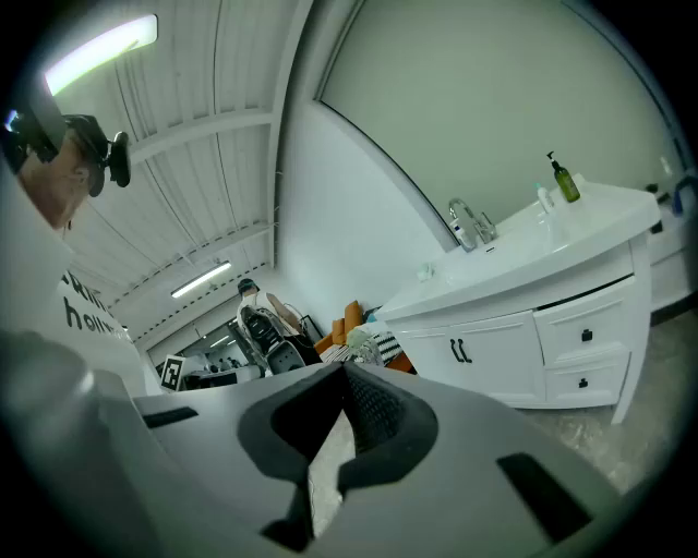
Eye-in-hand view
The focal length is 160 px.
From where this photo was taken, how far away is point [261, 185], in metres? Answer: 2.02
Give the depth of point [214, 283] relative to the camera. (Unit: metres) Answer: 3.18
0.72 metres — is point [316, 165] closer than that to the camera? (yes/no) Answer: No
